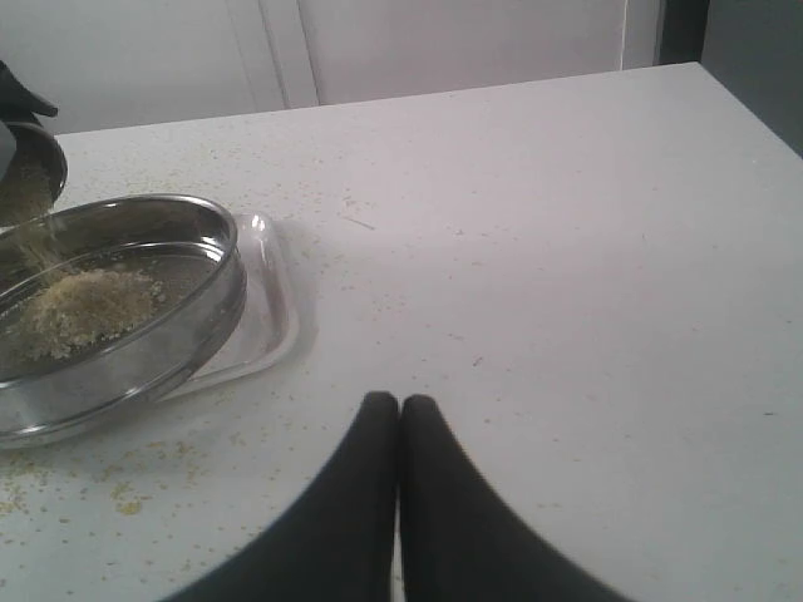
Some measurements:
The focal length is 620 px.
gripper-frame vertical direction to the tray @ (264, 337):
down
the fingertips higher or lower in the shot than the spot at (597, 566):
higher
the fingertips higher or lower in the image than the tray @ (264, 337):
lower
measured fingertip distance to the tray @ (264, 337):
286 mm
